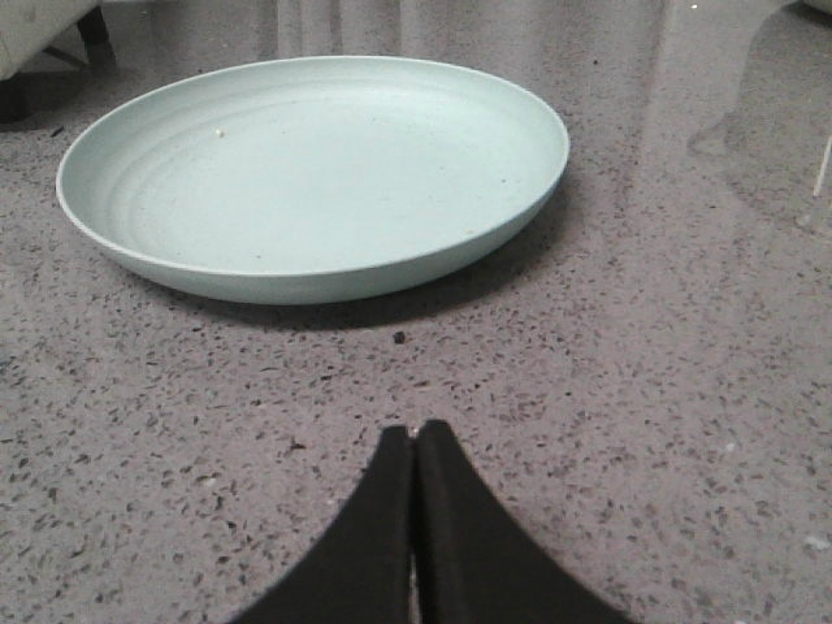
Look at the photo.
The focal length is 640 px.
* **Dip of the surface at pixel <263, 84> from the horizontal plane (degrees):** 50
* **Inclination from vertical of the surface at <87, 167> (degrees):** 30
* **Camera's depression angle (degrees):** 39
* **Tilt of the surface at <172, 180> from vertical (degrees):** 87
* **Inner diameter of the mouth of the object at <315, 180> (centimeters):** 20
